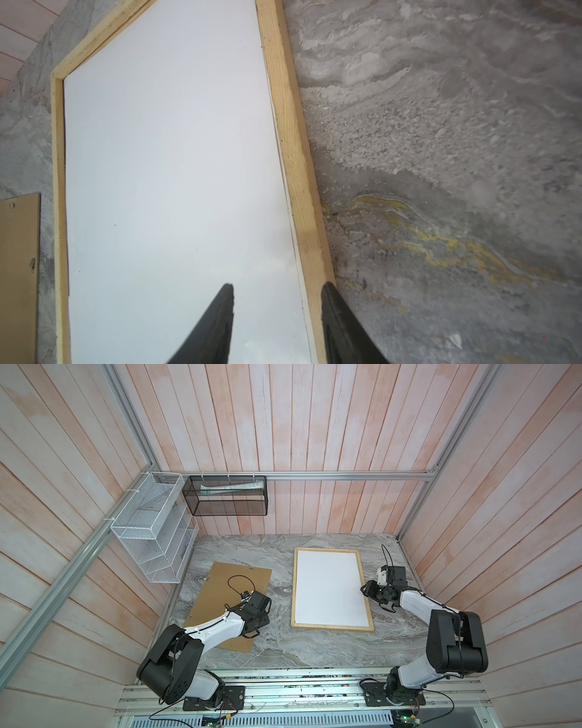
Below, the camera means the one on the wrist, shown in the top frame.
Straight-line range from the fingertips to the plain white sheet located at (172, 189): 13cm.
